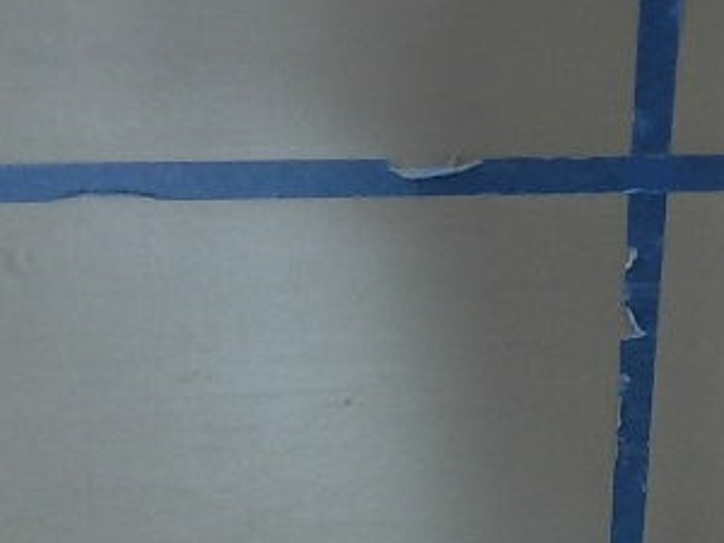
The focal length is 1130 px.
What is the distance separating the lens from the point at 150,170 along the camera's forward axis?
28.5 cm

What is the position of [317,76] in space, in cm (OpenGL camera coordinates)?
(-1.0, 4.6, -27.1)

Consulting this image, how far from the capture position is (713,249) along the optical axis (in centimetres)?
28.0

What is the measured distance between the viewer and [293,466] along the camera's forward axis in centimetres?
31.6

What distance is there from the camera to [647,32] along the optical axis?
0.850ft

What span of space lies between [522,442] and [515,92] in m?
0.098

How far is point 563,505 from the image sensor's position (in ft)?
1.034

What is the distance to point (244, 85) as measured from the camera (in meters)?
0.274

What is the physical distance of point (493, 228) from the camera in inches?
11.13

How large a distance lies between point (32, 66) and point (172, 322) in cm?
7.0

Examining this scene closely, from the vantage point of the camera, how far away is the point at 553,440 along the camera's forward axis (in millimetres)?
307

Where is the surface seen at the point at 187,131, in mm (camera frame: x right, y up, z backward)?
(-41, 33, -280)

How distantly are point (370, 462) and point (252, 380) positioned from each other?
40mm

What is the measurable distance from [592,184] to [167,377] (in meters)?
0.122

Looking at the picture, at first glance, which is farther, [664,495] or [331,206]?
[664,495]

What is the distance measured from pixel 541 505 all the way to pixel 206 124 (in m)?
0.138

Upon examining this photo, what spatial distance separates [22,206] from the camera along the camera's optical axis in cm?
29.2

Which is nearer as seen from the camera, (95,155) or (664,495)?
(95,155)

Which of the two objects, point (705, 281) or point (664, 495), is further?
point (664, 495)

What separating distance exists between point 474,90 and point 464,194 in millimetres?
26

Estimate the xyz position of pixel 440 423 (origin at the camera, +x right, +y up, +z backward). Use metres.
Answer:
(0.021, -0.041, -0.307)
